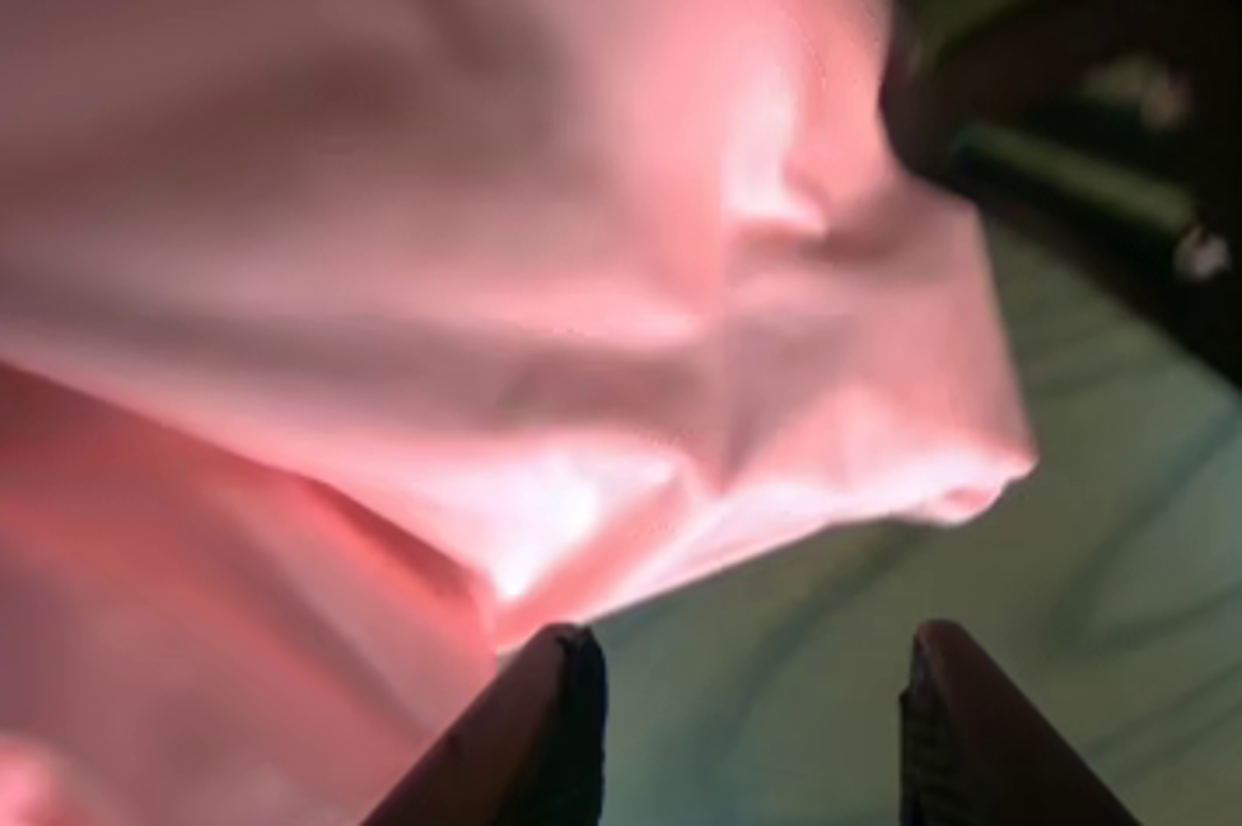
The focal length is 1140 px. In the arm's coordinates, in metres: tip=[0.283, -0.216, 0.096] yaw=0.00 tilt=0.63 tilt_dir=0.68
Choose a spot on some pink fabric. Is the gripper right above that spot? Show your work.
Pink fabric: pixel (288, 274)
Where the gripper would land: (453, 471)
Error right in the picture: about -0.021 m
Error up in the picture: about 0.029 m
Picture right, in the arm's axes = (cos(yaw), sin(yaw)) = (cos(0.00), sin(0.00)) = (1.000, 0.000)
Picture up, in the arm's axes = (-sin(yaw), cos(yaw)) = (0.000, 1.000)
Move = error right * picture right + error up * picture up = -0.021 * (1.000, 0.000) + 0.029 * (0.000, 1.000) = (-0.021, 0.029) m
Target = tip + move = (0.283, -0.216) + (-0.021, 0.029) = (0.262, -0.187) m
Length of the move = sqrt((-0.021)^2 + 0.029^2) = 0.036 m
Lined up (within 0.02 m)? 0.036 >= 0.02, so no
